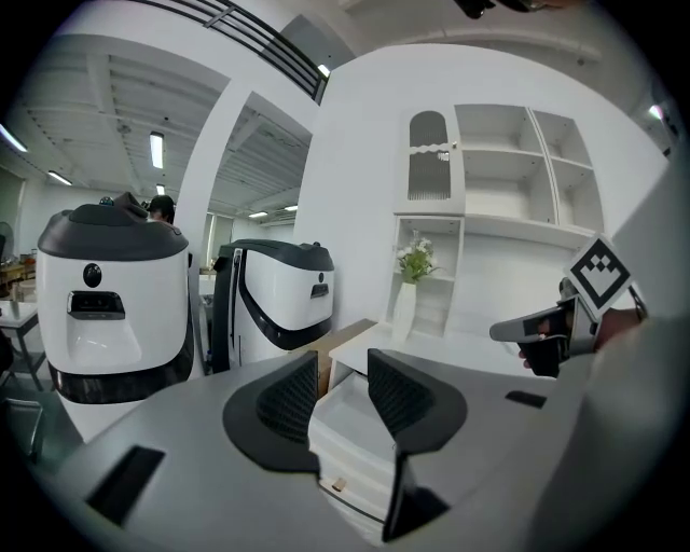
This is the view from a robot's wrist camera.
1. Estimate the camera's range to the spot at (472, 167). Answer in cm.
~59.5 cm
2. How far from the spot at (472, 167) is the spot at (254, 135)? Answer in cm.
~253.5 cm
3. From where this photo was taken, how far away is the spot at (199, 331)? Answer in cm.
~90.5 cm
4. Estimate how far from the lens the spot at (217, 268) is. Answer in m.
~0.796 m
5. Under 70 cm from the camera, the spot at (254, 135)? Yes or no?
No
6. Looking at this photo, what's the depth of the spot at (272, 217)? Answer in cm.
~499.4 cm
